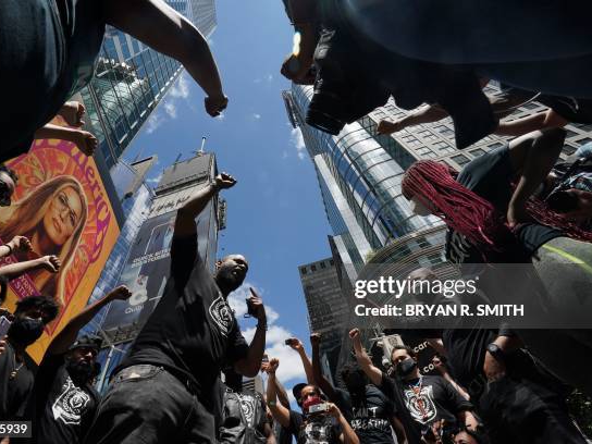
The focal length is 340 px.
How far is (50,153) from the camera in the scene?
10943 millimetres

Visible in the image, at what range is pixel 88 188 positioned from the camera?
44.4 feet

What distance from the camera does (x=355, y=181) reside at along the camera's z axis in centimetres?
4885

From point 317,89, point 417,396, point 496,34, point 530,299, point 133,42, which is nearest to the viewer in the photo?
point 496,34

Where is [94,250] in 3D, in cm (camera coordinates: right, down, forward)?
(-832, 119, 1350)

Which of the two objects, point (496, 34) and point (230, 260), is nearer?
point (496, 34)

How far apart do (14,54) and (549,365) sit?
229 centimetres

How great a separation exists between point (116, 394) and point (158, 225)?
41.7 meters

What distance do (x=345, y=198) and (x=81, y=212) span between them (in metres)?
54.2

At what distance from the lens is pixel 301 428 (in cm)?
466

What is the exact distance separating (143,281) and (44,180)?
913 inches

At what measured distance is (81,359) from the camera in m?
3.46

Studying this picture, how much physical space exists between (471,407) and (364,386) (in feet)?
4.26

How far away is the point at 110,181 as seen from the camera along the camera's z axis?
52.1 feet

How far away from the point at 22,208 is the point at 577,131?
39729 millimetres

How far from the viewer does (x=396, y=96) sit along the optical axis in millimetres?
1266

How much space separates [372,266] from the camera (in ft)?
108

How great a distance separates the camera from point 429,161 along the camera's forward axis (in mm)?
2495

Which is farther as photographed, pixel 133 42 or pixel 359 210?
pixel 359 210

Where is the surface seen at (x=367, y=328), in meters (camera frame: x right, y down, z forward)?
(6.37, 9.54, 30.51)

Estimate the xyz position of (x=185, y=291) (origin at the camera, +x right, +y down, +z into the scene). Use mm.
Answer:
(-700, 437, 2097)

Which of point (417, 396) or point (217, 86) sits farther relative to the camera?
point (417, 396)

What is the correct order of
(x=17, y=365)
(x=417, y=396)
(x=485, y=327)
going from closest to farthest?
(x=485, y=327) < (x=17, y=365) < (x=417, y=396)
